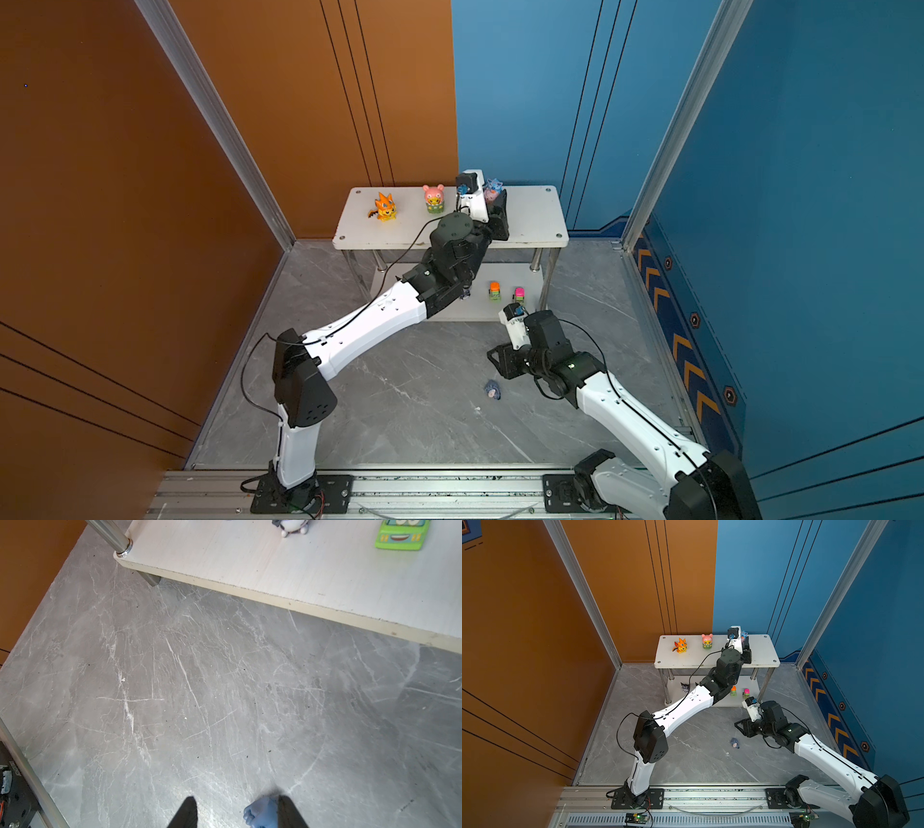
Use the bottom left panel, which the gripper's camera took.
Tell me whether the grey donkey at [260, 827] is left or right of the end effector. right
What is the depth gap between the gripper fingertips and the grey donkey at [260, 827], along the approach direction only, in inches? 2.0 in
